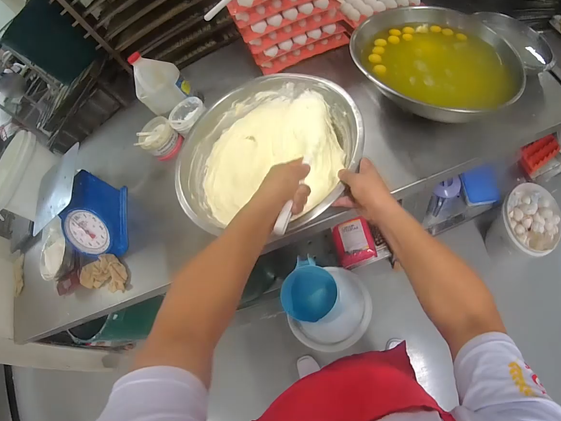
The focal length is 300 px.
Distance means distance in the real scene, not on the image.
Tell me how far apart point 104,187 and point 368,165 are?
779 millimetres

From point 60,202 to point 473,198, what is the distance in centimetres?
152.8

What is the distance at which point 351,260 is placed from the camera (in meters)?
1.197

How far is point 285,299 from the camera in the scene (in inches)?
32.91

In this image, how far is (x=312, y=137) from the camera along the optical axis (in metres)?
0.584

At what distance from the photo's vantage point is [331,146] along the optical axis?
0.607m

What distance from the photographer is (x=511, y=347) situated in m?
0.217

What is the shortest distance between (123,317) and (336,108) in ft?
3.119

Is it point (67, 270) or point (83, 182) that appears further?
point (67, 270)

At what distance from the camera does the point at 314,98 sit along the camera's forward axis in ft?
2.088

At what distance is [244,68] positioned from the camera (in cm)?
92.4

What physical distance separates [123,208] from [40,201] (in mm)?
292

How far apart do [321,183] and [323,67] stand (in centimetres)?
46.6

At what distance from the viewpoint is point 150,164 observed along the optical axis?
2.987 feet

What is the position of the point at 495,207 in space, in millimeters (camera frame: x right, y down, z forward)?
(1006, -39, 1113)

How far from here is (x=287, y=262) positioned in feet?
4.300

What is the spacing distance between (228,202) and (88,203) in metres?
0.450

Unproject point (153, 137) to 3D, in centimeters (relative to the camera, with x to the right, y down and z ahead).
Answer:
(-39.7, -23.8, 85.3)

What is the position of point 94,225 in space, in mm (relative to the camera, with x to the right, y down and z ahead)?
(-550, 34, 751)
